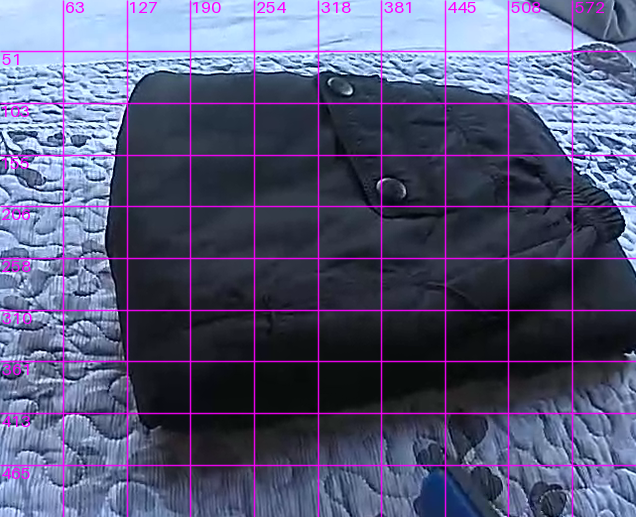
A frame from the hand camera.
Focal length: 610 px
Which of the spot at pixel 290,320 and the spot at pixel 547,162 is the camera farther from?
the spot at pixel 547,162
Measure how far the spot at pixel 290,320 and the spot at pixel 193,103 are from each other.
187mm
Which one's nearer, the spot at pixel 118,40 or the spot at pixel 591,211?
the spot at pixel 591,211
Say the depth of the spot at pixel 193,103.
393mm
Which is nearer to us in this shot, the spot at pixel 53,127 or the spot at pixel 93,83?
the spot at pixel 53,127
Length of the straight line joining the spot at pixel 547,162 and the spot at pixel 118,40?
508mm
